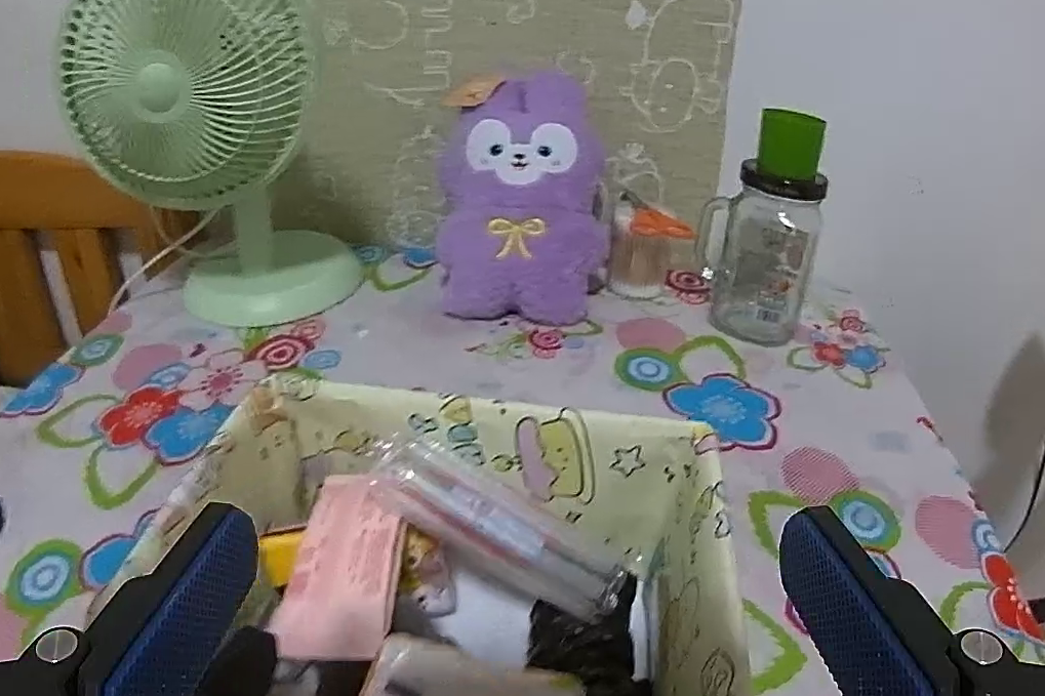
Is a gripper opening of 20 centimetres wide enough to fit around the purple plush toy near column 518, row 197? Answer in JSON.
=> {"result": true}
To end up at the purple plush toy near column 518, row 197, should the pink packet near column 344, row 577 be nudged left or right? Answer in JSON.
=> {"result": "right"}
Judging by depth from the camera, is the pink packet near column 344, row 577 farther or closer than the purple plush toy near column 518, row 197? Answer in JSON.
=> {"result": "closer"}
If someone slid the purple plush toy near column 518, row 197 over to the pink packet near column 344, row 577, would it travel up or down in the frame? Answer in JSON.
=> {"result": "down"}
